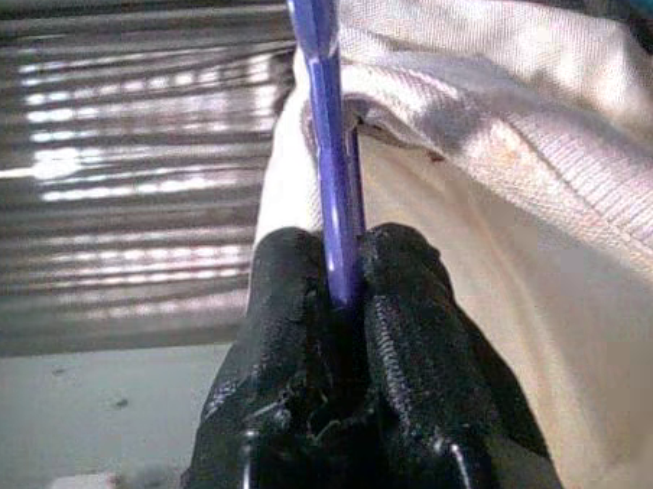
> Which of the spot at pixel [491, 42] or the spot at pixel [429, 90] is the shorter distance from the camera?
The spot at pixel [429, 90]
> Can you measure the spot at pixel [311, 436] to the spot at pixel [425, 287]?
Approximately 0.025 m
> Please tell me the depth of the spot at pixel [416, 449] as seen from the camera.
Approximately 0.059 m
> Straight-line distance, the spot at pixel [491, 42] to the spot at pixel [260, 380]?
Approximately 0.134 m
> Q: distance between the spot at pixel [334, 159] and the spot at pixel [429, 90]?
Approximately 0.030 m
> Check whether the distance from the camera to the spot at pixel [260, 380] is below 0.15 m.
Yep
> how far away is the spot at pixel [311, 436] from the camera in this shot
Approximately 0.061 m
